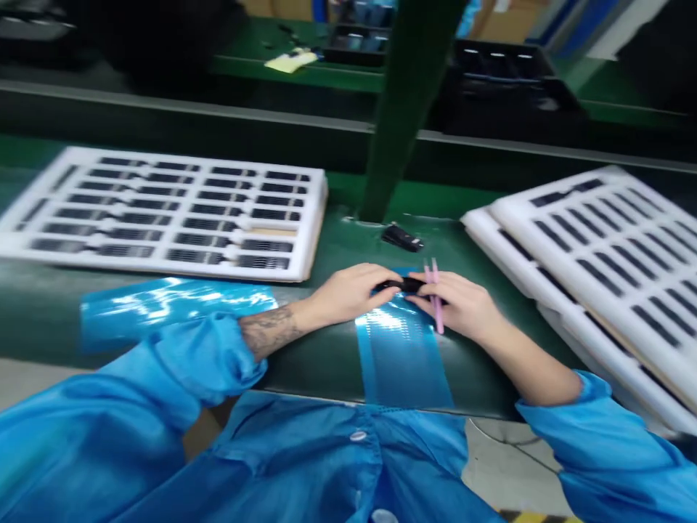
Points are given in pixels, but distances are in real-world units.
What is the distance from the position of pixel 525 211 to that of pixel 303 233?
0.325m

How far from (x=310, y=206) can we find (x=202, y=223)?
0.161 metres

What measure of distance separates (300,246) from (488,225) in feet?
0.959

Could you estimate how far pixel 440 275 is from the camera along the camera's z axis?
30.9 cm

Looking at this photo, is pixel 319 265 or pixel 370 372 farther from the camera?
pixel 319 265

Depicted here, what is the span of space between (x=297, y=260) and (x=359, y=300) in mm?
113

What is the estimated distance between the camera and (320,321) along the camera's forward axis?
0.284 metres

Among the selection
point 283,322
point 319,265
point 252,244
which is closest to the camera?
point 283,322

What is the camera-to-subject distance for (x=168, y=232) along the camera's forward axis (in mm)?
327

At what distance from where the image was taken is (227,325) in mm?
260

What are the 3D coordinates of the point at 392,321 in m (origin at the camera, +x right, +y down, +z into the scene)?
(0.064, 0.117, 0.334)

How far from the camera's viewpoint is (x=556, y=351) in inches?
13.68

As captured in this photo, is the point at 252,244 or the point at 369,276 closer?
the point at 369,276

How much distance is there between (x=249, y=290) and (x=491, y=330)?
0.336m

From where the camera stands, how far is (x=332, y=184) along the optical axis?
19.70 inches

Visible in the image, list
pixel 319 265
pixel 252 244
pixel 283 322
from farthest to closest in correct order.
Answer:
pixel 319 265 → pixel 252 244 → pixel 283 322

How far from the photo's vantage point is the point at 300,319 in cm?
27.8

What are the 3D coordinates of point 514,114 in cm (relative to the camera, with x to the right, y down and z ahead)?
(36.6, -42.9, 50.0)

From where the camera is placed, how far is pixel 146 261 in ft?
0.986

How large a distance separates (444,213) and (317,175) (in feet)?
0.827

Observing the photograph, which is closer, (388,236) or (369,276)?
(369,276)

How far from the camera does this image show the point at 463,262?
0.406m

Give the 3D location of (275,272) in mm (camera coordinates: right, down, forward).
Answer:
(-99, 20, 310)
